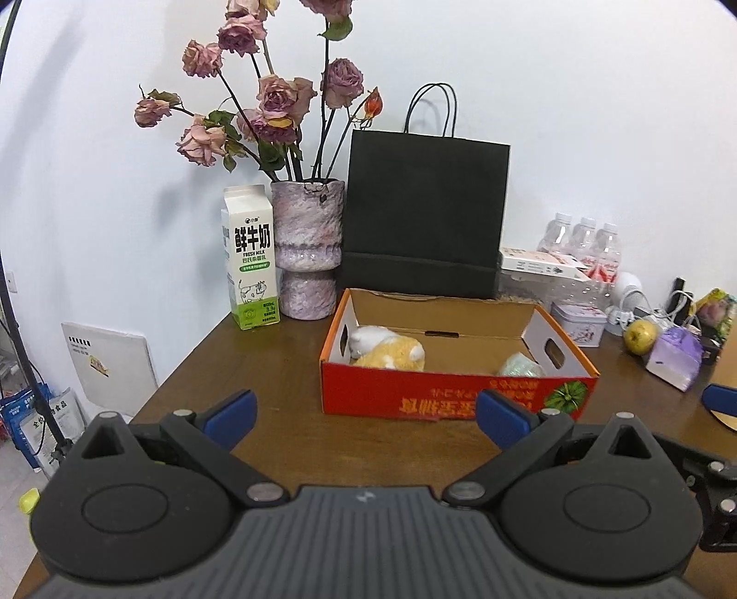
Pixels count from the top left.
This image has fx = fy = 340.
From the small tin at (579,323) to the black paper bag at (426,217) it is 33.5cm.
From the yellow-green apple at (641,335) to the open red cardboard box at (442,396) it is 45.5cm.
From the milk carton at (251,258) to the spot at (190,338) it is 40.0cm.
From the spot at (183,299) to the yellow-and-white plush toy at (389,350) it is 57.9cm.
